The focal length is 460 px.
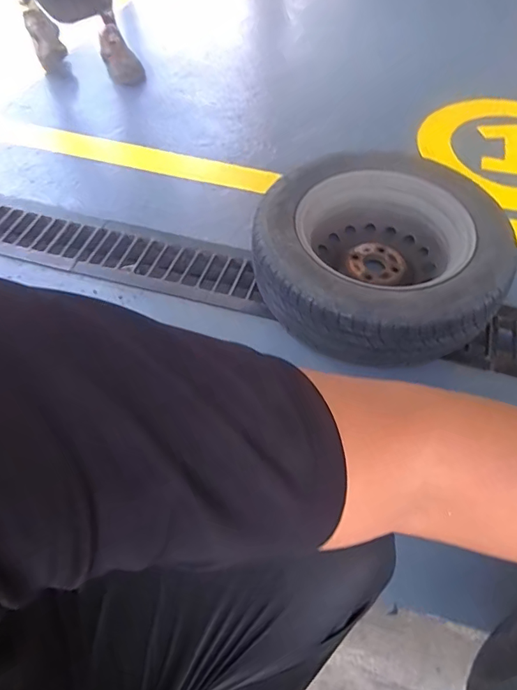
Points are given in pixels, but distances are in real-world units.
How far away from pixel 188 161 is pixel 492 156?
36.54 inches

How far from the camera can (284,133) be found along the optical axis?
1504 mm

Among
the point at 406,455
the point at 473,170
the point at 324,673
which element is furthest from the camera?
the point at 473,170

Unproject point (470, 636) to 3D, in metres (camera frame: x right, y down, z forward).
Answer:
(0.331, 0.450, 0.679)

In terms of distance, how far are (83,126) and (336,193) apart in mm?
1014

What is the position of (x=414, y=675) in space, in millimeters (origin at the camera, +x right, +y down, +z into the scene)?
(236, 494, 660)

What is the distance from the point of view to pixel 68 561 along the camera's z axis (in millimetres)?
151

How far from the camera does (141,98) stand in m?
1.64

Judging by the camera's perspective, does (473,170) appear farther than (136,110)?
No

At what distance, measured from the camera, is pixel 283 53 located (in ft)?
6.20

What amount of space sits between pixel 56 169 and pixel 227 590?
1429 millimetres

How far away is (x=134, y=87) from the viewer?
1.67 m

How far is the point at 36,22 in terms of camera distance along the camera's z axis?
1704mm

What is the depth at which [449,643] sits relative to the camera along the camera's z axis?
67.8 cm

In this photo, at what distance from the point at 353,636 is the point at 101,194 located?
1.30m

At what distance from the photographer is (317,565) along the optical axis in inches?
14.30

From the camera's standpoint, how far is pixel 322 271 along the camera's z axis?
89.2 cm

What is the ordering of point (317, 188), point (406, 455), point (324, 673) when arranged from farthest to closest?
point (317, 188)
point (324, 673)
point (406, 455)

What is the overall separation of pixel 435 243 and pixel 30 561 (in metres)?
1.14

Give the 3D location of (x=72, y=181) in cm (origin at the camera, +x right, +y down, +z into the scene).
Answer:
(-55.4, -49.3, 142.6)

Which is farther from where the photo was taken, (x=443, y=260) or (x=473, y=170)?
(x=473, y=170)

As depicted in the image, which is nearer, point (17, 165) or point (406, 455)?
point (406, 455)

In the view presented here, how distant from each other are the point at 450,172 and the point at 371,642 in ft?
3.46
